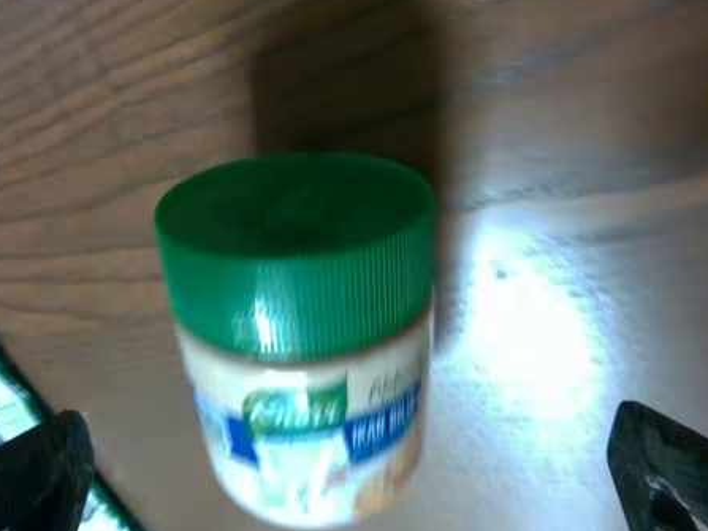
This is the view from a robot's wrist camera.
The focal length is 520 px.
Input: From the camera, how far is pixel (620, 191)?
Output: 5.1 in.
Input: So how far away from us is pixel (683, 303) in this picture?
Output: 5.4 in.
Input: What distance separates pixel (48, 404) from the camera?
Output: 11.3 in.
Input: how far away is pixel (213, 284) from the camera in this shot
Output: 4.0 in.
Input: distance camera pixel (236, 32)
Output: 5.6 in.
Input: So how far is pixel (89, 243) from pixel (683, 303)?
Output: 8.2 in.
